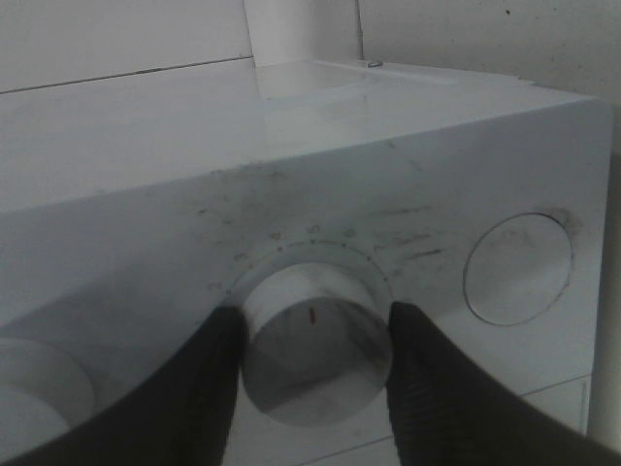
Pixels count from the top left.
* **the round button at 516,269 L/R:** Right
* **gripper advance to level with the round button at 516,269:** 1 inch
